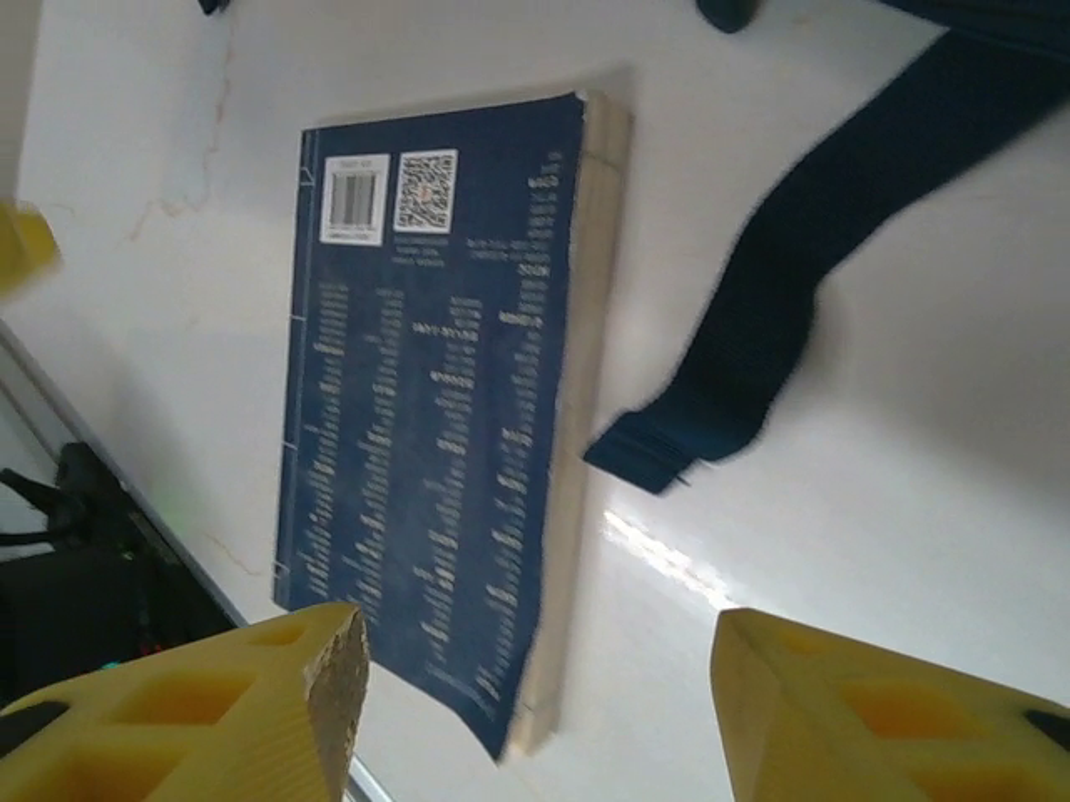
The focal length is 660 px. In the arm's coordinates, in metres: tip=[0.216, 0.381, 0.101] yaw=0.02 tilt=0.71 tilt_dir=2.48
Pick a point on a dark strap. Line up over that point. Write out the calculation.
Dark strap: pixel (967, 96)
Spot straight below the gripper: (729, 521)
Gap right in the image ≈ 0.049 m
Gap up in the image ≈ 0.092 m
Image right, in the arm's axes = (cos(yaw), sin(yaw)) = (cos(0.02), sin(0.02)) = (1.000, 0.020)
Image up, in the arm's axes = (-sin(yaw), cos(yaw)) = (-0.020, 1.000)
Move = gap right × image right + gap up × image up = 0.049 × (1.000, 0.020) + 0.092 × (-0.020, 1.000) = (0.047, 0.093) m
New position = tip + move = (0.216, 0.381) + (0.047, 0.093) = (0.263, 0.474) m
Distance to move = √(0.047² + 0.093²) = 0.104 m
Already lined up (within 0.02 m)? 0.104 ≥ 0.02, so no
